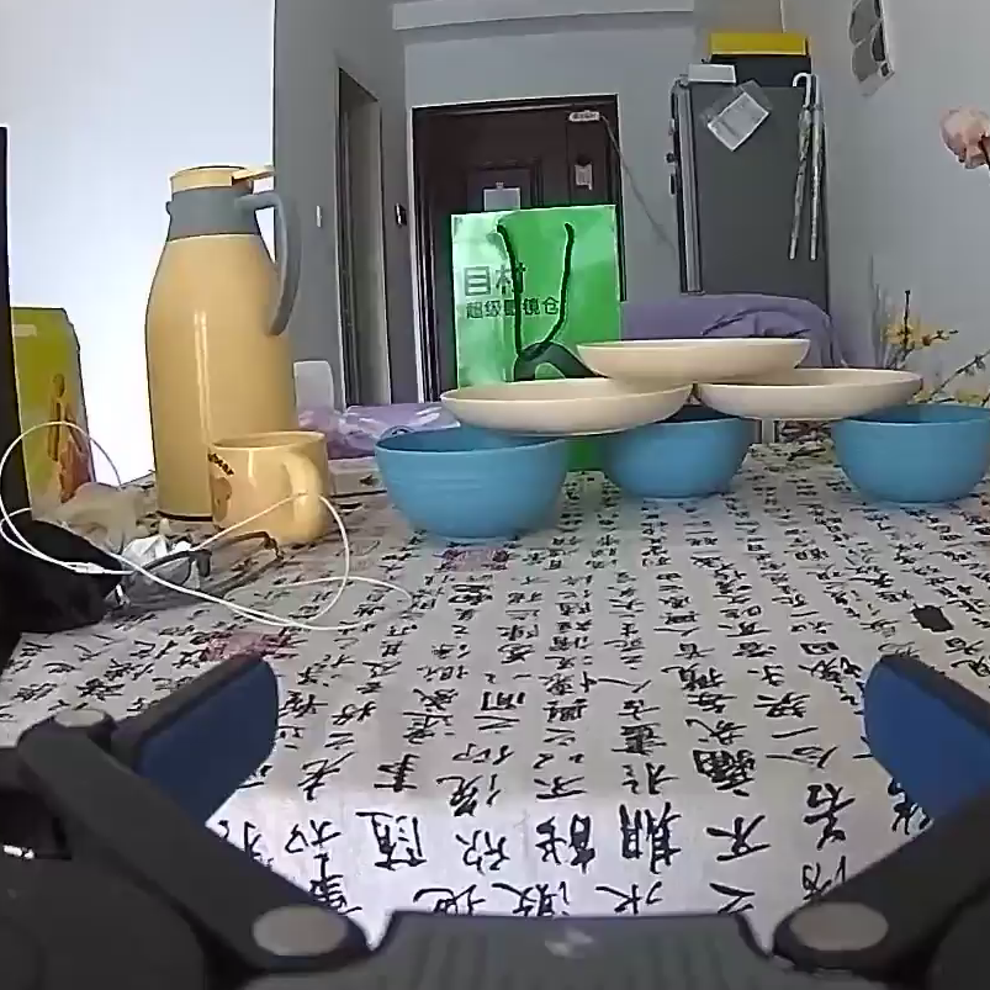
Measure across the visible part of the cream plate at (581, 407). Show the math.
Real span ≈ 17.2 cm
Edge pixels: (445, 407), (681, 407)
Apparent span = 681 − 445 = 236 px
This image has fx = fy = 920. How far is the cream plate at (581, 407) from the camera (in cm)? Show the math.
Depth = focal length × real span / apparent span = 920 × 17.2 / 236 = 67.1 cm
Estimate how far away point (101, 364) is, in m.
3.02
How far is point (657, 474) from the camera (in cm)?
73.0
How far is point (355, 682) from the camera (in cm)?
39.2
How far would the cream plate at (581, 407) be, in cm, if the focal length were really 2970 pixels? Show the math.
Depth = focal length × real span / apparent span = 2970 × 17.2 / 236 = 216.5 cm
